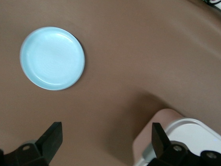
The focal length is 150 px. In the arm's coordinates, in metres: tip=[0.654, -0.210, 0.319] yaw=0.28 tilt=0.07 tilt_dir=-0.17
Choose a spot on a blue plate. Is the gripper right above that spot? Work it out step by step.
Blue plate: at (52, 58)
Going straight down, the gripper lands at: (106, 81)
Error right in the image ≈ -0.161 m
Error up in the image ≈ 0.076 m
Image right, in the arm's axes = (cos(yaw), sin(yaw)) = (cos(0.28), sin(0.28)) = (0.961, 0.276)
Image up, in the arm's axes = (-sin(yaw), cos(yaw)) = (-0.276, 0.961)
Move = error right * image right + error up * image up = -0.161 * (0.961, 0.276) + 0.076 * (-0.276, 0.961) = (-0.176, 0.029) m
New position = tip + move = (0.654, -0.210) + (-0.176, 0.029) = (0.478, -0.181) m
Distance to move = sqrt((-0.176)^2 + 0.029^2) = 0.178 m
Lined up (within 0.02 m)? 0.178 >= 0.02, so no
